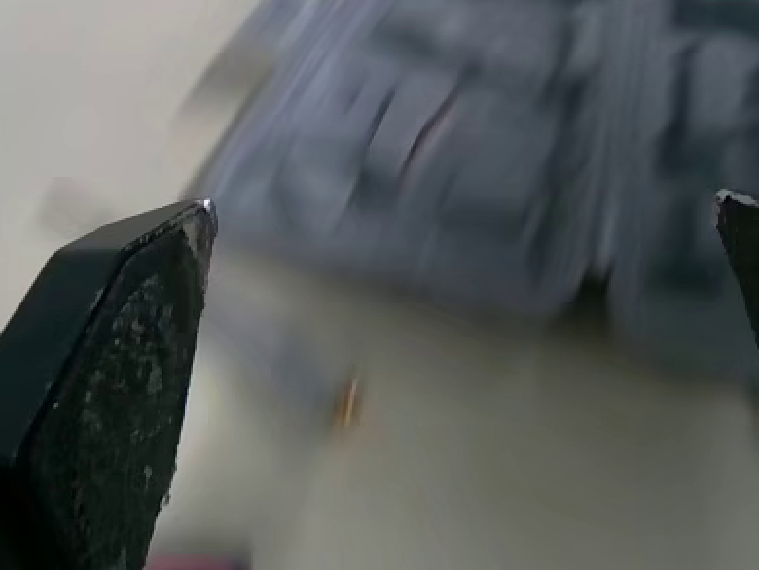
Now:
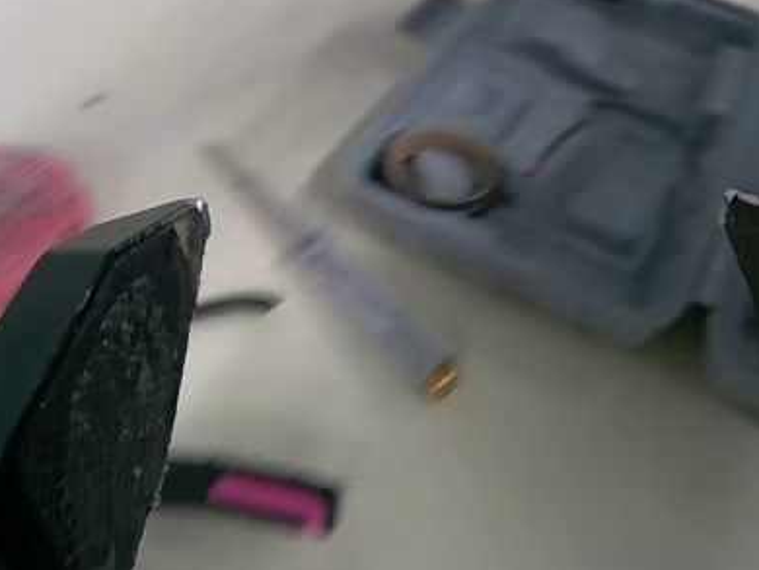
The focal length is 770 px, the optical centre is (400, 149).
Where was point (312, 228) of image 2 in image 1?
hidden
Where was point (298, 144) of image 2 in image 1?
[154, 176]
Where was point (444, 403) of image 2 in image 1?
[351, 430]
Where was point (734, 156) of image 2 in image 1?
[609, 108]
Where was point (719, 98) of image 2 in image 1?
[585, 52]
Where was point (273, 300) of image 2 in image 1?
hidden
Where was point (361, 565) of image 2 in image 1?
out of view
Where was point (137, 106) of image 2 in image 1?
out of view
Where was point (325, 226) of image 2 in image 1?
hidden
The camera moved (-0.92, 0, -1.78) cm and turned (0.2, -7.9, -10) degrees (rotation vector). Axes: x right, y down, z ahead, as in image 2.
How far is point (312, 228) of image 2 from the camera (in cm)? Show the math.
Same point in image 1: hidden, so can't triangulate
Estimated depth ~ 25.0 cm
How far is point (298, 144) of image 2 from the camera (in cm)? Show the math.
Same point in image 1: (154, 176)
Lens distortion: small
With the camera's turn undone = (154, 176) rotated by (-0.2, 7.9, 10) degrees = (265, 145)
Shift in x = 265 - 298 = -33 px
Pixels from centre = 265 - 400 = -135 px
Depth = (focal length * move right - pixels from centre * move ahead) / shift = (770 * (-0.92) - (-135) * (-1.78)) / (-33) = (-708.4 - 240.3) / (-33) = -948.7 / (-33) = 28.7 cm
